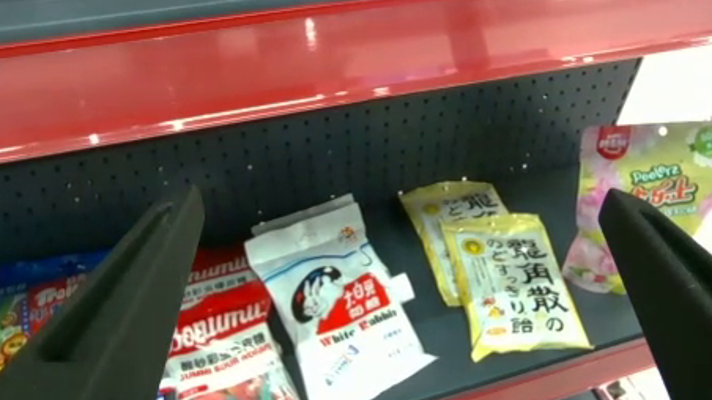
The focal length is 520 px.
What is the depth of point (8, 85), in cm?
18.6
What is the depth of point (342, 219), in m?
0.606
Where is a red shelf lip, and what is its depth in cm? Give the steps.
Position in the image: (5, 103)
Edges: (357, 0), (372, 98)
Span in pixels = √((372 - 357)² + (98 - 0)²) = 99 px
Real span ≈ 3.9 cm
Distance = focal length · real span / span in pixels = 520 · 3.9 / 99 = 20.5 cm
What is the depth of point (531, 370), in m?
0.544
